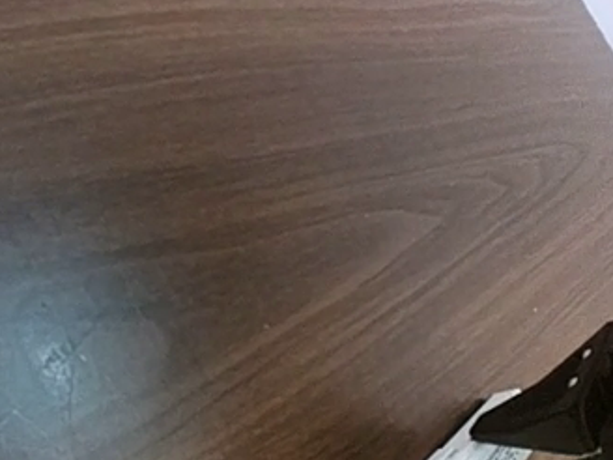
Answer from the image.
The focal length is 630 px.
Query: The surface at column 53, row 264 — depth? Give it in cm. Format: JSON
Result: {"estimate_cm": 21}
Query: From where this photo was taken, how far away is the surface at column 591, row 348? Give it in cm. Format: JSON
Result: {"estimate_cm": 24}
Query: From where the camera is, is the surface at column 589, row 318 the more distant one compared to the surface at column 79, row 57? Format: JSON
Result: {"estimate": true}
Query: Give me the depth of the surface at column 191, row 262. Give it in cm. Format: JSON
Result: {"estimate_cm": 25}
Query: How far into the scene is the surface at column 182, row 429, counting from the camera? Give it in cm. Format: JSON
Result: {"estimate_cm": 22}
Query: distance from the surface at column 182, row 429 to the surface at column 589, row 318? Give it in cm. Format: JSON
Result: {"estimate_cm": 31}
Query: I need to know: is the surface at column 144, row 371 over 50 centimeters from the camera? Format: JSON
Result: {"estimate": false}
